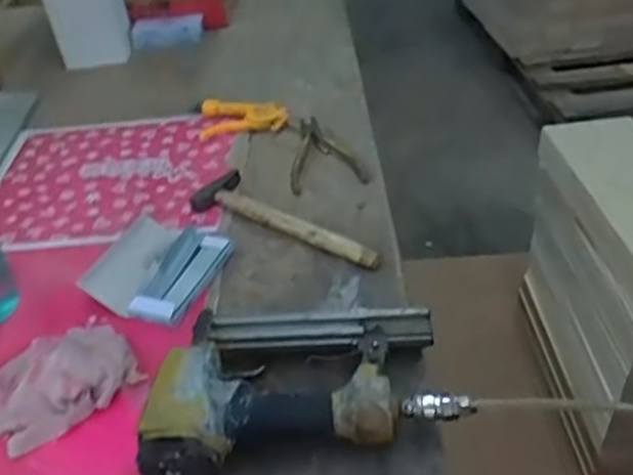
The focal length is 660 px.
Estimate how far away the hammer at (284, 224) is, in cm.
74.3
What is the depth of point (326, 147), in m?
0.837
